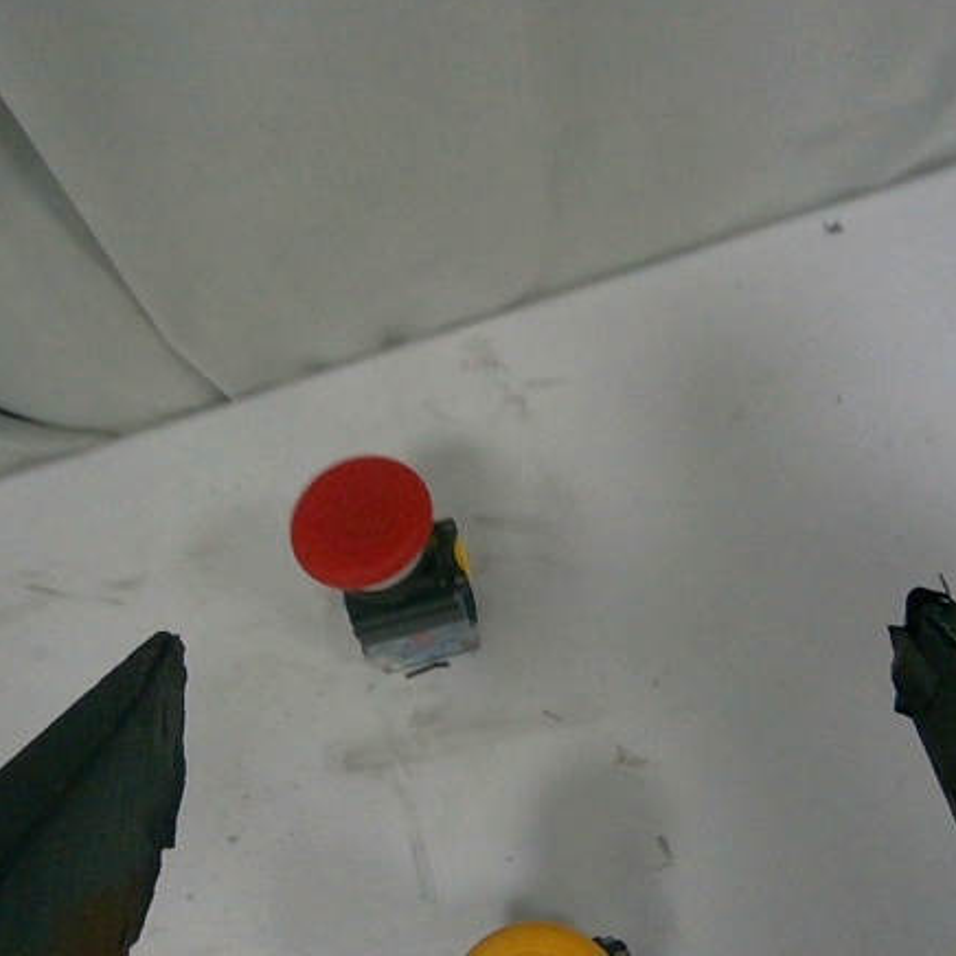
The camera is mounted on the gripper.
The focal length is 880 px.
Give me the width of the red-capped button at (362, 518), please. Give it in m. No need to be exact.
0.04 m

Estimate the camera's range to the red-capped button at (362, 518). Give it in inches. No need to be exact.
9 in

